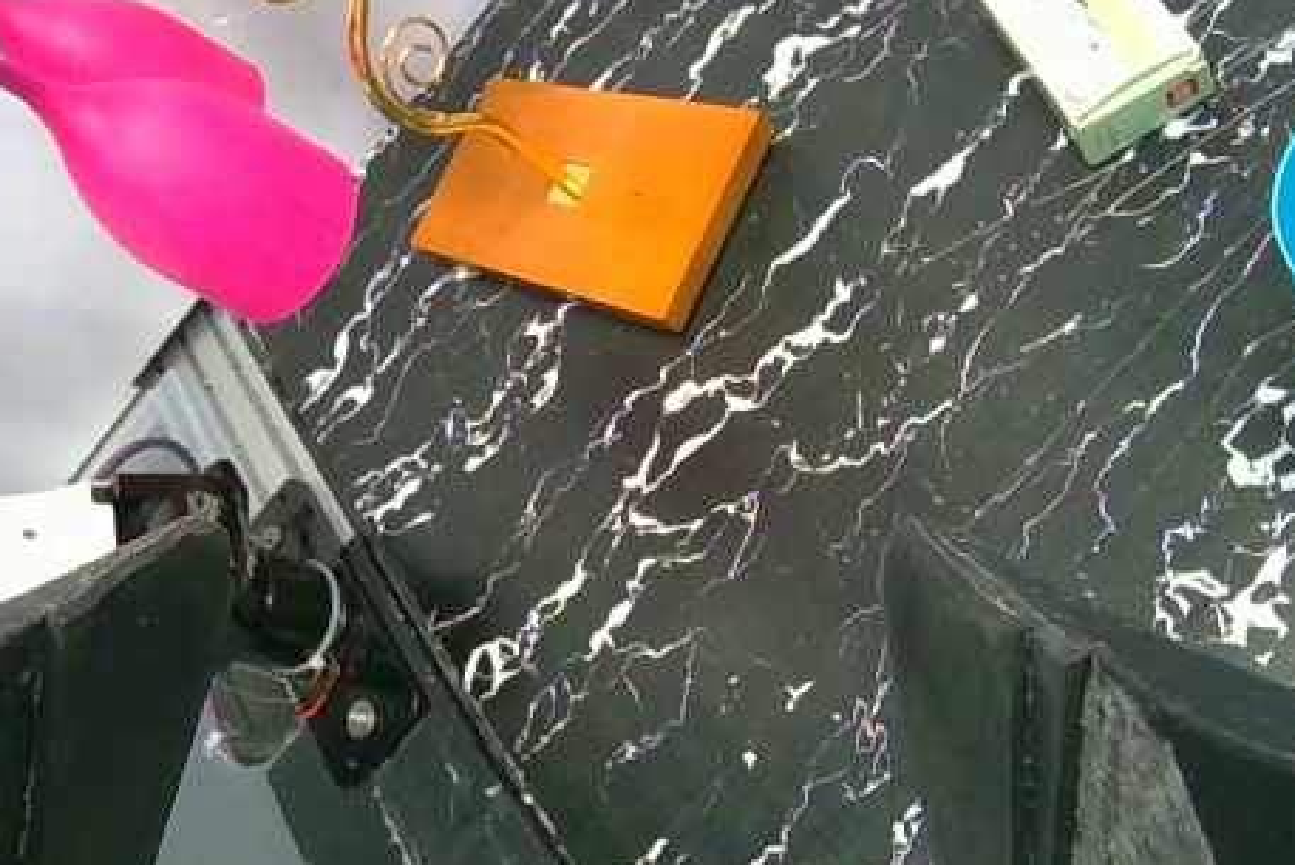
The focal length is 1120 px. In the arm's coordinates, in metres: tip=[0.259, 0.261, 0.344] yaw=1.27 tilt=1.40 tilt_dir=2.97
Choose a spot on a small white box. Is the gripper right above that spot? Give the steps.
Small white box: pixel (1117, 66)
Going straight down, the gripper lands at: (1102, 805)
Gap right in the picture ≈ 0.070 m
Gap up in the picture ≈ 0.270 m
Picture right, in the arm's axes = (cos(yaw), sin(yaw)) = (cos(1.27), sin(1.27)) = (0.296, 0.955)
Picture up, in the arm's axes = (-sin(yaw), cos(yaw)) = (-0.955, 0.296)
Move = gap right · picture right + gap up · picture up = 0.070 · (0.296, 0.955) + 0.270 · (-0.955, 0.296) = (-0.237, 0.147) m
Goal = tip + move = (0.259, 0.261) + (-0.237, 0.147) = (0.022, 0.408) m
Distance to move = √((-0.237)² + 0.147²) = 0.279 m
Lined up (within 0.02 m)? 0.279 ≥ 0.02, so no
